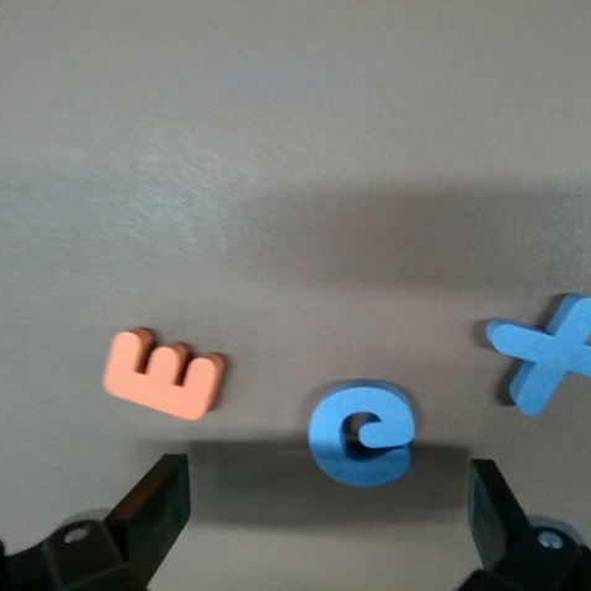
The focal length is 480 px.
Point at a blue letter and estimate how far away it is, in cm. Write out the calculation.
Position in the image: (376, 462)
Opposite edges: (309, 433), (414, 433)
Span in pixels = 414 − 309 = 105 px
Real span ≈ 3.2 cm
Depth = focal length × real span / span in pixels = 480 × 3.2 / 105 = 14.6 cm
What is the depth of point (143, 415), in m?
0.151
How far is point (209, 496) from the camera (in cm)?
15.6
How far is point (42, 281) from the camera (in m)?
0.145
